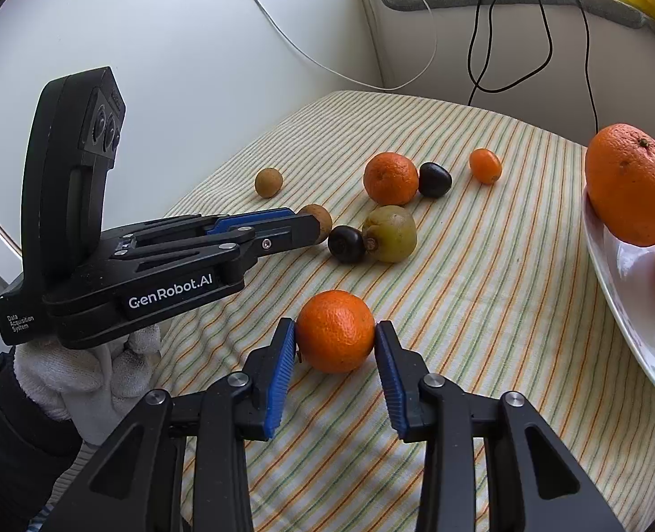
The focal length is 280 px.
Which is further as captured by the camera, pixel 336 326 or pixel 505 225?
pixel 505 225

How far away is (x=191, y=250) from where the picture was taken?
0.328ft

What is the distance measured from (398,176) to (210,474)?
18.1cm

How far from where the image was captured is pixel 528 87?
259mm

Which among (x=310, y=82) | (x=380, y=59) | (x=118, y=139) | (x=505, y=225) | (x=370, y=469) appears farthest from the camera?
(x=380, y=59)

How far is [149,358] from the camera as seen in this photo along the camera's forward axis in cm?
12.9

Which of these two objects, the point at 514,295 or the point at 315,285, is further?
the point at 315,285

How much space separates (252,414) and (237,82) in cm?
35.3

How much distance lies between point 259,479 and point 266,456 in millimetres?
14

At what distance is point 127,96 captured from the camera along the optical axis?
0.624 feet

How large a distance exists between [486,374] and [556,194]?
0.501 ft

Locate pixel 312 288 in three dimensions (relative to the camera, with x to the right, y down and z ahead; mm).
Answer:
(-9, 13, 167)

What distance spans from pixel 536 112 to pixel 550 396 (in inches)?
16.08

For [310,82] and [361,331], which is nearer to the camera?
[361,331]

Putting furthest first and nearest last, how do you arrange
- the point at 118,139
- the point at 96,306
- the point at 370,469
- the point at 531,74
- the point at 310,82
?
the point at 310,82 > the point at 531,74 > the point at 118,139 > the point at 370,469 > the point at 96,306

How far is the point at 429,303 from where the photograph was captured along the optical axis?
0.14 m

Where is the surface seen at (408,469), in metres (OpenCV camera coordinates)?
(0.035, 0.089, 0.093)

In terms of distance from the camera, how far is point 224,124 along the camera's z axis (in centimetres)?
29.6

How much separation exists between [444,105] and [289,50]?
0.738ft

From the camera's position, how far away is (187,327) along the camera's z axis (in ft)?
0.57

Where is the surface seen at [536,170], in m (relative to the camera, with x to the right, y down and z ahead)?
(0.174, -0.078, 0.172)

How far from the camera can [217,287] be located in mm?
97

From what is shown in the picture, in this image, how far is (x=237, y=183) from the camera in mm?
279
